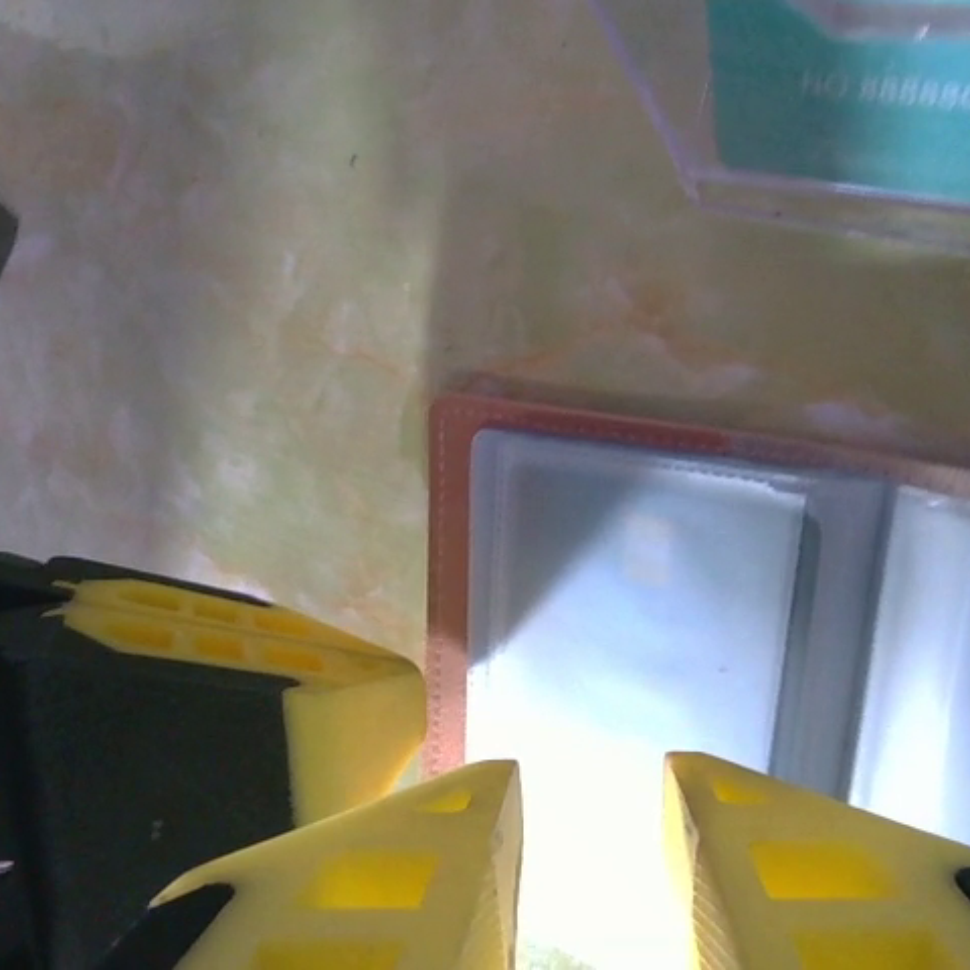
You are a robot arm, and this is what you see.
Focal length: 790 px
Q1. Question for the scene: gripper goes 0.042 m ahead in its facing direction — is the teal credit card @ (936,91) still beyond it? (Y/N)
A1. N

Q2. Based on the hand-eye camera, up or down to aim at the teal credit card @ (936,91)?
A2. Up

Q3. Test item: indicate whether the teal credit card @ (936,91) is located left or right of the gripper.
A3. Right

